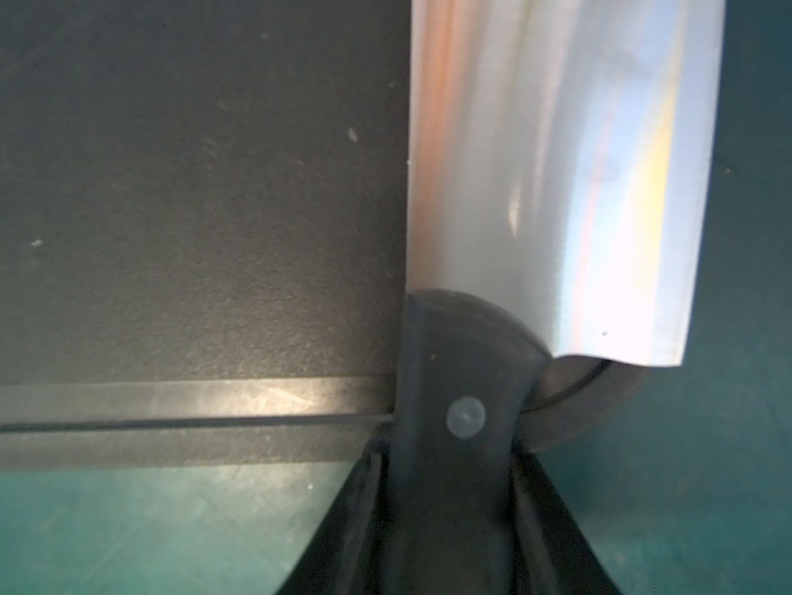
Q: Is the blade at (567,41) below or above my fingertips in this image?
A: above
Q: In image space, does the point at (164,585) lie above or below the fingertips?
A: below
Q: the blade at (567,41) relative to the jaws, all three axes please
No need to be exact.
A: right by 2 cm, up by 9 cm, forward by 3 cm
